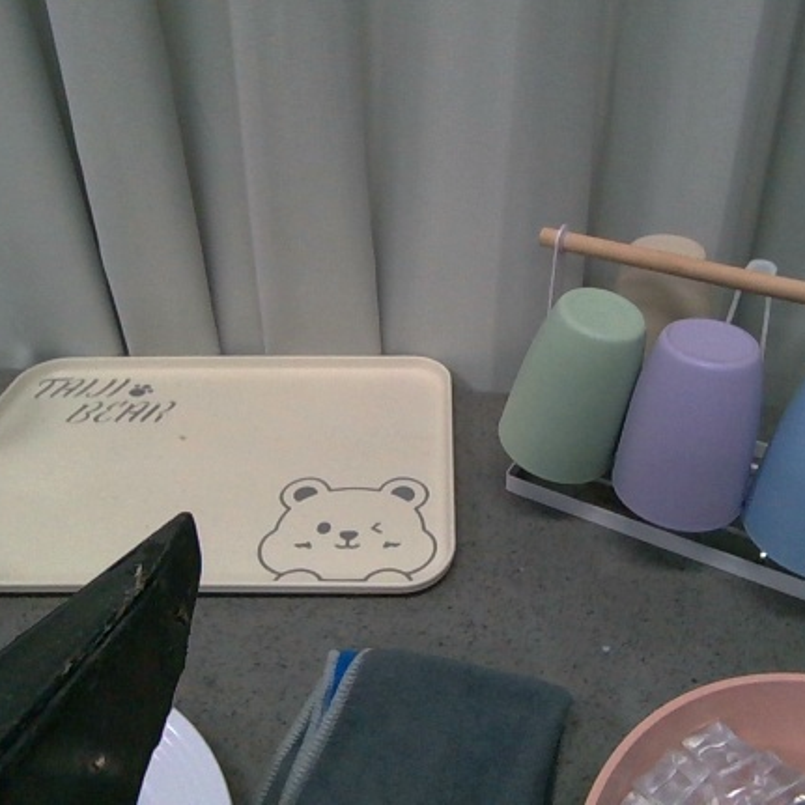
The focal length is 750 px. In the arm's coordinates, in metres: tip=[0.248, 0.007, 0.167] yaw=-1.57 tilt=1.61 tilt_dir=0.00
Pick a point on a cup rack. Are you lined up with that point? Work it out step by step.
Cup rack: pixel (729, 551)
Spot straight below the gripper: below the picture
Error right in the picture ≈ 0.174 m
Error up in the picture ≈ 0.284 m
Picture right, in the arm's axes = (cos(yaw), sin(yaw)) = (cos(-1.57), sin(-1.57)) = (0.001, -1.000)
Picture up, in the arm's axes = (-sin(yaw), cos(yaw)) = (1.000, 0.001)
Move = error right · picture right + error up · picture up = 0.174 · (0.001, -1.000) + 0.284 · (1.000, 0.001) = (0.284, -0.174) m
New position = tip + move = (0.248, 0.007) + (0.284, -0.174) = (0.532, -0.167) m
Distance to move = √(0.284² + (-0.174)²) = 0.333 m
Lined up (within 0.02 m)? 0.333 ≥ 0.02, so no
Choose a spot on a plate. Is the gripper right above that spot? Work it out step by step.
Plate: pixel (185, 776)
Spot straight below the gripper: below the picture
Error right in the picture ≈ -0.127 m
Error up in the picture ≈ 0.133 m
Picture right, in the arm's axes = (cos(yaw), sin(yaw)) = (cos(-1.57), sin(-1.57)) = (0.001, -1.000)
Picture up, in the arm's axes = (-sin(yaw), cos(yaw)) = (1.000, 0.001)
Move = error right · picture right + error up · picture up = -0.127 · (0.001, -1.000) + 0.133 · (1.000, 0.001) = (0.133, 0.127) m
New position = tip + move = (0.248, 0.007) + (0.133, 0.127) = (0.381, 0.134) m
Distance to move = √(0.133² + 0.127²) = 0.184 m
Lined up (within 0.02 m)? 0.184 ≥ 0.02, so no
